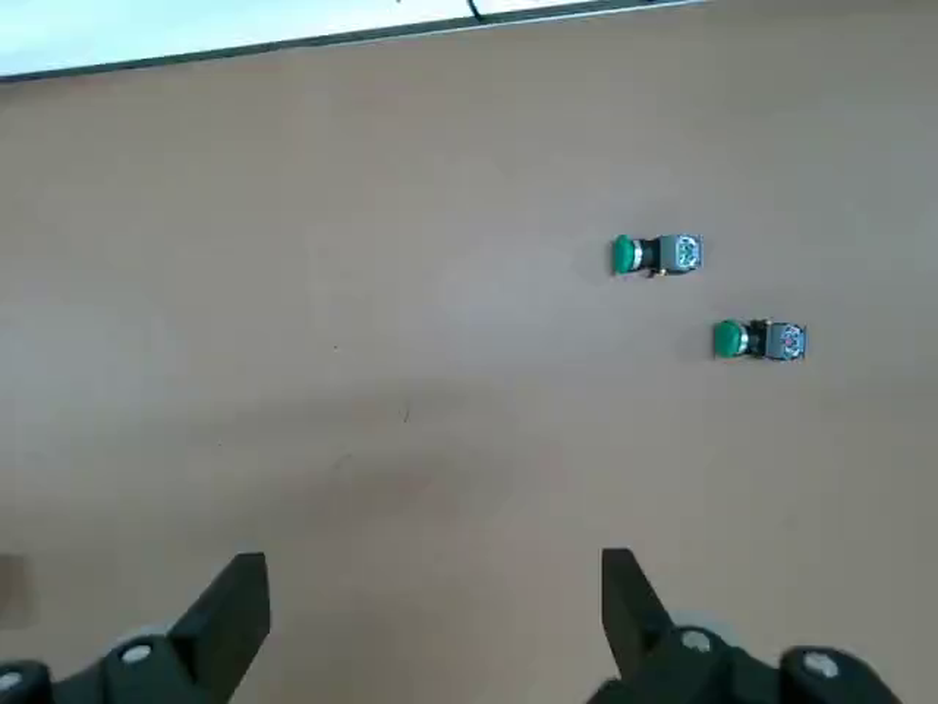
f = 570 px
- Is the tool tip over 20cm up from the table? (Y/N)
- Y
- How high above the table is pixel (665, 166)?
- 0.0cm
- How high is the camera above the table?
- 56.8cm
